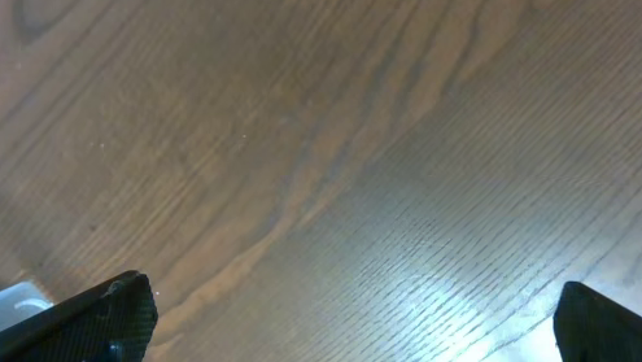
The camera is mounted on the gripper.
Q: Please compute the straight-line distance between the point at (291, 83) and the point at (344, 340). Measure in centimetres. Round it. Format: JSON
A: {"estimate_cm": 20}
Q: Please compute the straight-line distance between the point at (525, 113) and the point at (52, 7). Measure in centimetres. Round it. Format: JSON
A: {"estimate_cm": 35}
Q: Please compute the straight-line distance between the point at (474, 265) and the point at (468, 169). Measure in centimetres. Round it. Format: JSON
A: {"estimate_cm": 7}
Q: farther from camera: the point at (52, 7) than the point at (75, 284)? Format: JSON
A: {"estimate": false}
